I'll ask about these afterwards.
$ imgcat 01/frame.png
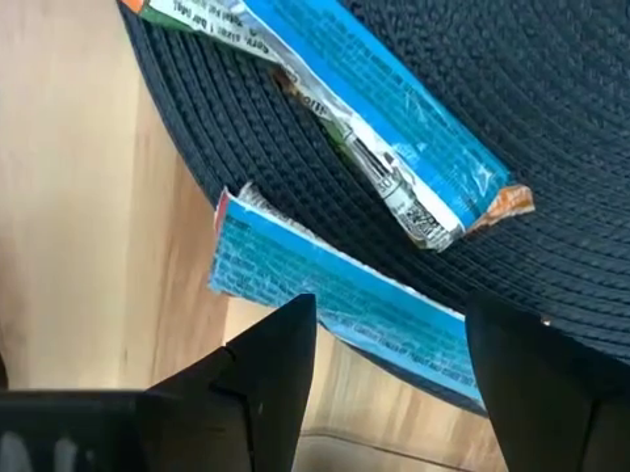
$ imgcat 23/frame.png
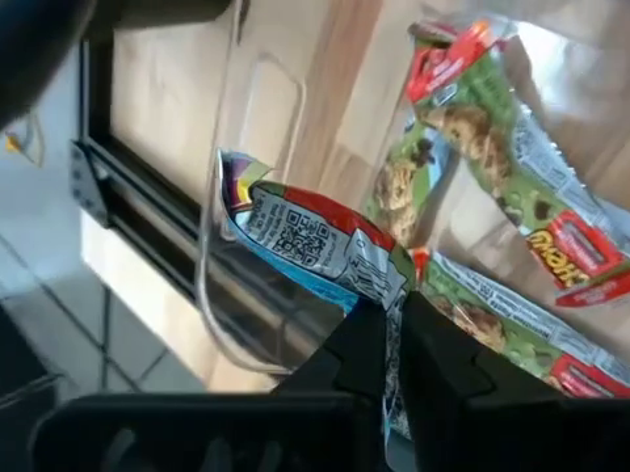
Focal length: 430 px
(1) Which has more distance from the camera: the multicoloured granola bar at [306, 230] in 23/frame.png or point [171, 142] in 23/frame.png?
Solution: point [171, 142] in 23/frame.png
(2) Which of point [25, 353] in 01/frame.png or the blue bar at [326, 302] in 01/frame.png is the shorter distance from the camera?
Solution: the blue bar at [326, 302] in 01/frame.png
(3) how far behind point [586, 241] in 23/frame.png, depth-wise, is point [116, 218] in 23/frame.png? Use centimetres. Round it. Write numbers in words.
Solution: twenty-five centimetres
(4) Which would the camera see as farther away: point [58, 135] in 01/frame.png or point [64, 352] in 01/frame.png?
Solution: point [64, 352] in 01/frame.png
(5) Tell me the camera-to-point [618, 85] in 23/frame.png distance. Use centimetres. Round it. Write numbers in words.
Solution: sixteen centimetres
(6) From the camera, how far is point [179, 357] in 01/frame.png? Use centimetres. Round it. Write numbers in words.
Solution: nineteen centimetres
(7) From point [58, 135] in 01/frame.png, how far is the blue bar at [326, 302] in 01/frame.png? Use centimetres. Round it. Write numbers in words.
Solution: twelve centimetres
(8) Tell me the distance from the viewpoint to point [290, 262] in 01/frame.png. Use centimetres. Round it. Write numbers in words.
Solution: fourteen centimetres
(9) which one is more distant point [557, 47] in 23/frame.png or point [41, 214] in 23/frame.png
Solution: point [41, 214] in 23/frame.png
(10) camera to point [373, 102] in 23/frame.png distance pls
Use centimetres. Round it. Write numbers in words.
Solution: twenty-three centimetres
